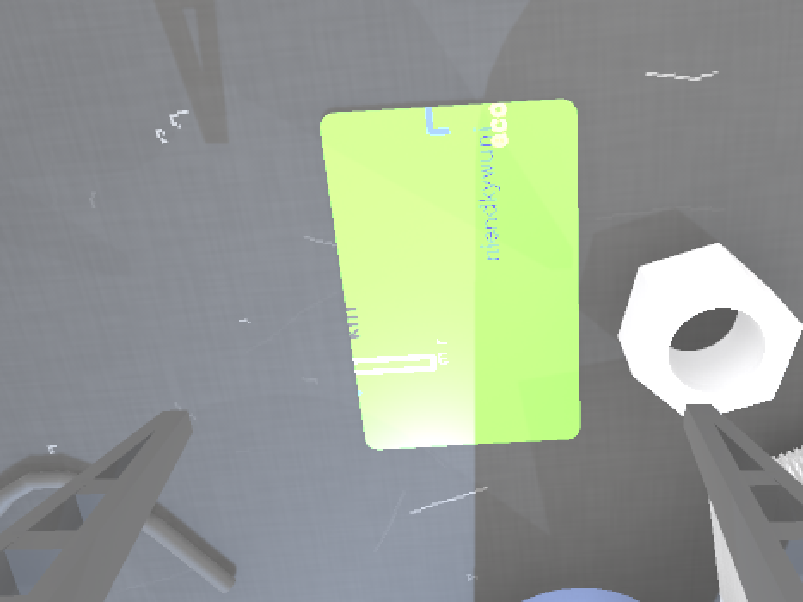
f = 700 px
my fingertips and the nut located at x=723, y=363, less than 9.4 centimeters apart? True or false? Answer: true
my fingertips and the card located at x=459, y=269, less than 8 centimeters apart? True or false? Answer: true
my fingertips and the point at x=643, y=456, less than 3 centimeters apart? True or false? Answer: false
